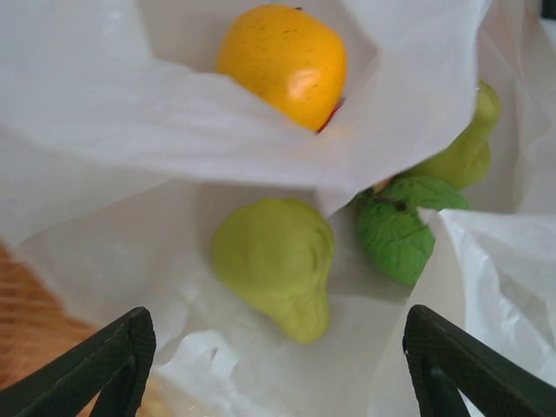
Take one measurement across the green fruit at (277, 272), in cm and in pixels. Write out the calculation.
Physical size ≈ 5.9 cm
Opposite edges: (252, 305), (322, 217)
Size in pixels = √((322 - 252)² + (305 - 217)²) = 112 px
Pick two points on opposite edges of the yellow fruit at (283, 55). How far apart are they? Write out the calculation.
Physical size ≈ 7.0 cm
Opposite edges: (233, 24), (341, 92)
Size in pixels = √((341 - 233)² + (92 - 24)²) = 128 px
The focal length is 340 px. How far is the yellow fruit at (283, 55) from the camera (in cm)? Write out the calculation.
Depth = focal length × physical size / size in pixels = 340 × 7.0 / 128 = 18.6 cm
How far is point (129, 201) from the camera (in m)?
0.200
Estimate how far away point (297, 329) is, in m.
0.184
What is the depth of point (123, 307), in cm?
18.1
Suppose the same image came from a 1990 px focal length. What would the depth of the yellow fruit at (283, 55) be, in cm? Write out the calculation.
Depth = focal length × physical size / size in pixels = 1990 × 7.0 / 128 = 108.8 cm
